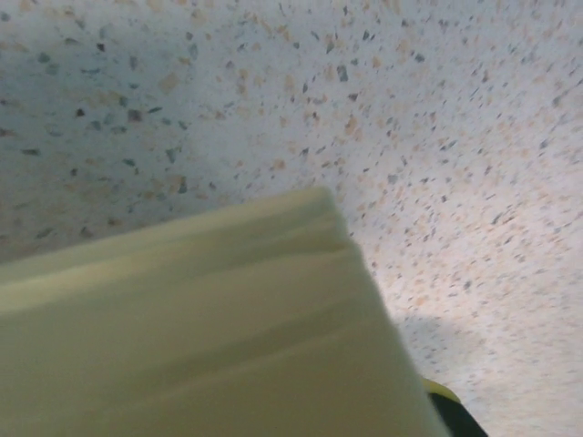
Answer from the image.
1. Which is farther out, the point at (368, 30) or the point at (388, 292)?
The point at (388, 292).
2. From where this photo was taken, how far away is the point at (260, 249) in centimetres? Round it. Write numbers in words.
Thirteen centimetres.
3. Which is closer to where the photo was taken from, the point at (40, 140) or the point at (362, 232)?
The point at (40, 140).
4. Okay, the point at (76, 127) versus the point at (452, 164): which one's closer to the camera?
The point at (76, 127).
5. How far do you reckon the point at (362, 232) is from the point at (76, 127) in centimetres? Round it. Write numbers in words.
Nine centimetres.
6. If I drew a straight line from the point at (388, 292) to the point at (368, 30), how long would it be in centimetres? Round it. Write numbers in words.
Nine centimetres.
